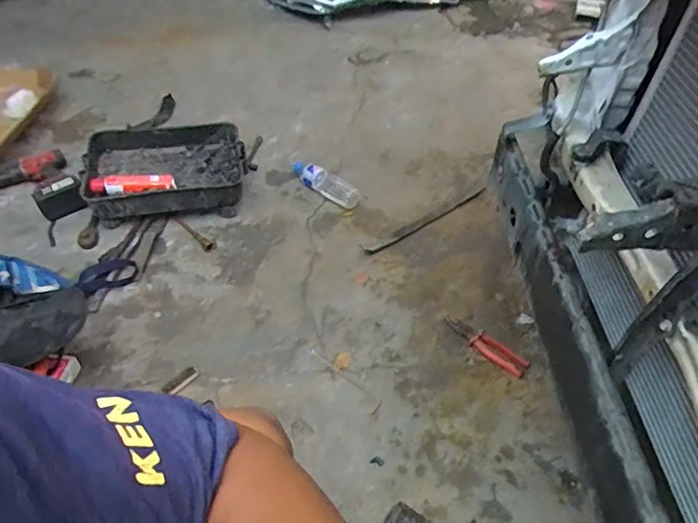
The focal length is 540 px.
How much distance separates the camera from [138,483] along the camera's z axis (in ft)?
0.910

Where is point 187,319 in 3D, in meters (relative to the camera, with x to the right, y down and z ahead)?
(-0.353, 0.127, 1.174)

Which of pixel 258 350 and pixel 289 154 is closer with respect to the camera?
pixel 258 350

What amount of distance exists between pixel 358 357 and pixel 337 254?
0.298m

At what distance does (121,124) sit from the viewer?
5.016 ft

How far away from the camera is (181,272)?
1.278m

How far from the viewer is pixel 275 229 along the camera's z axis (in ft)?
4.538

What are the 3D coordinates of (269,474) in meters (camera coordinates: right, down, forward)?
(-0.050, 0.133, 0.336)

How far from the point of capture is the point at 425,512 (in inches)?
36.33

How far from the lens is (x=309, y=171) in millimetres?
1446

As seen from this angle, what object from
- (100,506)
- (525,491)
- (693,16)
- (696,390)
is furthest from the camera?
(525,491)

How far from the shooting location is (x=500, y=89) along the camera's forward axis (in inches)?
69.24

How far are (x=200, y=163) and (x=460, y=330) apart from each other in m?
0.825

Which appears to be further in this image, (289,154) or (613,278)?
(289,154)

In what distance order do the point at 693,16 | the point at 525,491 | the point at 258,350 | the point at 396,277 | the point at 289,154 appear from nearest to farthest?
the point at 693,16
the point at 525,491
the point at 258,350
the point at 396,277
the point at 289,154

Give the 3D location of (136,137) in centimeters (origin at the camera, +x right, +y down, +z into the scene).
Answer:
(-58.2, -34.0, 147.4)

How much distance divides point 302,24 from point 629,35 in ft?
5.835

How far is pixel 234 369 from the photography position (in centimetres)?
109.0

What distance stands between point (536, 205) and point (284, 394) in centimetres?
58.6

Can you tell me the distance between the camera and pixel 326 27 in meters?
2.279

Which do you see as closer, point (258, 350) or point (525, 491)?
point (525, 491)

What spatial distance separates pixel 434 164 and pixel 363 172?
0.207 m

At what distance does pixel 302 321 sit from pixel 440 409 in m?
0.343
